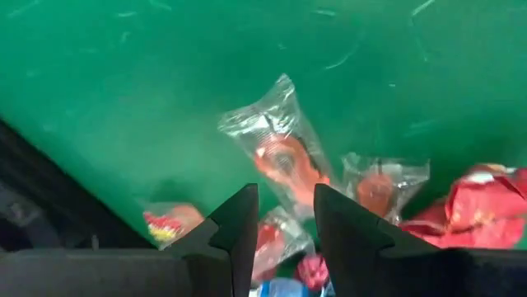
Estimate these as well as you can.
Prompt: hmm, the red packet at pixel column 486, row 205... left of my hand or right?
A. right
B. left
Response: A

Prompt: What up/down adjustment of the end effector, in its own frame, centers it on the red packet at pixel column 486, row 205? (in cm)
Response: down: 1.1 centimetres

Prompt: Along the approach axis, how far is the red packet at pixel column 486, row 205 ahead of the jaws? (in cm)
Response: 1.1 centimetres

